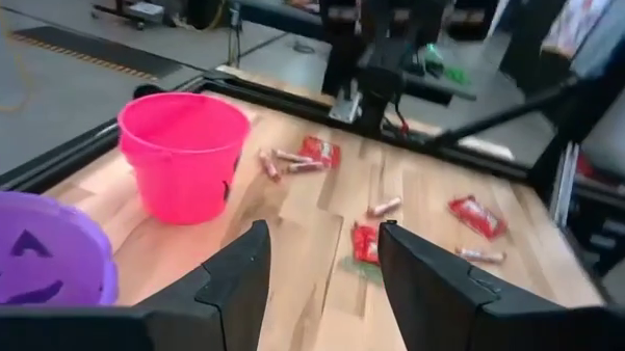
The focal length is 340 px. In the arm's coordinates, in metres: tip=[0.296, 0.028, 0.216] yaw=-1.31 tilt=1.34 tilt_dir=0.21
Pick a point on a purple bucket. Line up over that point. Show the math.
Purple bucket: pixel (27, 262)
Where the gripper would land: below the picture
Offset right in the picture: about -0.179 m
Offset up in the picture: about 0.086 m
Picture right, in the arm's axes = (cos(yaw), sin(yaw)) = (cos(-1.31), sin(-1.31)) = (0.258, -0.966)
Picture up, in the arm's axes = (-sin(yaw), cos(yaw)) = (0.966, 0.258)
Move = offset right * picture right + offset up * picture up = -0.179 * (0.258, -0.966) + 0.086 * (0.966, 0.258) = (0.037, 0.195) m
Goal = tip + move = (0.296, 0.028) + (0.037, 0.195) = (0.333, 0.223) m
Length of the move = sqrt(0.037^2 + 0.195^2) = 0.198 m
Lined up already (within 0.02 m)? 0.198 >= 0.02, so no
